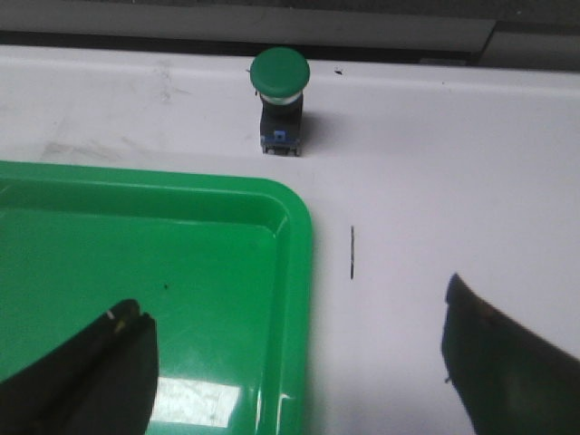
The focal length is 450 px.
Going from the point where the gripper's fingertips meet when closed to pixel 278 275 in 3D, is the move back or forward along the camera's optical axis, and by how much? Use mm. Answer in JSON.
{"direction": "forward", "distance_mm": 180}

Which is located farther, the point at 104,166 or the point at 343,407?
the point at 104,166

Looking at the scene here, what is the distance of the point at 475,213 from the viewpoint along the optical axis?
1.069 ft

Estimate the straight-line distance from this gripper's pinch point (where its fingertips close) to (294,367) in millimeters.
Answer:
153

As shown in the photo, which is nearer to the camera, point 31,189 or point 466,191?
point 31,189

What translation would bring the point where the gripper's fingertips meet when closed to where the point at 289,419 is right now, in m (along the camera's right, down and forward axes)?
(-0.002, 0.084, 0.129)

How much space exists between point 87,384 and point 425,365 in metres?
0.244

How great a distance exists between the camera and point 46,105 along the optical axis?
364 mm

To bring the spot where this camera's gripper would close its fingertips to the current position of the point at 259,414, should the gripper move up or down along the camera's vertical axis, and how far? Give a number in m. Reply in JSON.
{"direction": "down", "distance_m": 0.092}

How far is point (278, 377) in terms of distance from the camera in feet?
0.841

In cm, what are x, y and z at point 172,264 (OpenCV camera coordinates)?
(-7.9, 3.9, 30.7)

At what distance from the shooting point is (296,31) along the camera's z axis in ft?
1.196

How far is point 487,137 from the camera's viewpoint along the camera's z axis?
13.89 inches

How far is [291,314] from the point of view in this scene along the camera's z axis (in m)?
0.269

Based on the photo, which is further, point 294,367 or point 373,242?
point 373,242

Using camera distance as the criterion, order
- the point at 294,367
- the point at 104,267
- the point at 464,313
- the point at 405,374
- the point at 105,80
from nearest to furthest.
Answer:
1. the point at 464,313
2. the point at 294,367
3. the point at 405,374
4. the point at 104,267
5. the point at 105,80

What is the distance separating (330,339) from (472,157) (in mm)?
178

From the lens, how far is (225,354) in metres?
0.283

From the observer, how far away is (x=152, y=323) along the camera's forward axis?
11.7cm

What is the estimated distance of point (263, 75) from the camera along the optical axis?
28.4 cm

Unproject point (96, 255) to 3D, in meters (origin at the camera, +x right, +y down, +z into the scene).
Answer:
(-0.131, 0.033, 0.309)

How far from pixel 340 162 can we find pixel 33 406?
29.3cm

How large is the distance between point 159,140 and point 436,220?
0.717 feet

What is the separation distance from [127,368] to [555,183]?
338 mm

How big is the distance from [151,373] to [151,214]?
215 mm

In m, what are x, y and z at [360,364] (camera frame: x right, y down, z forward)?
(0.046, 0.100, 0.283)

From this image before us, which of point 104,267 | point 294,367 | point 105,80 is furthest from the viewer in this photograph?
point 105,80
